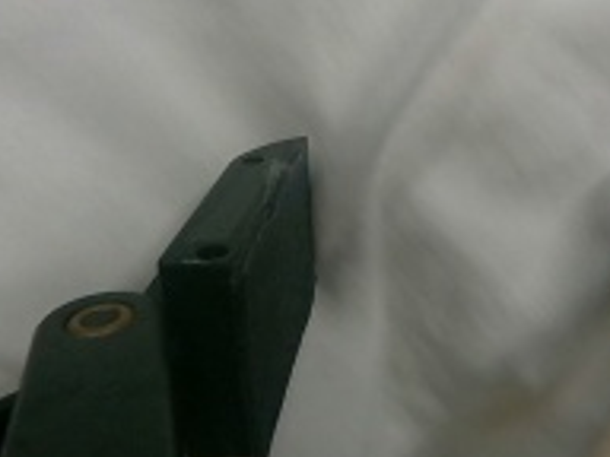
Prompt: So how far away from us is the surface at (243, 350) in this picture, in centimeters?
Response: 7.7 cm

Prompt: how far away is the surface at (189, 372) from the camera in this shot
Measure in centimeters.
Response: 8.0 cm

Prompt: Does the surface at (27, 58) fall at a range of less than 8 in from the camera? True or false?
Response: True

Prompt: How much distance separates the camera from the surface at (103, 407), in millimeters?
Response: 65 mm

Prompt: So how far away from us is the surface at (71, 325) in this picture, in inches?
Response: 3.0 in

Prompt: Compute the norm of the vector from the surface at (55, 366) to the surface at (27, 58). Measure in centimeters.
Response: 8.6 cm

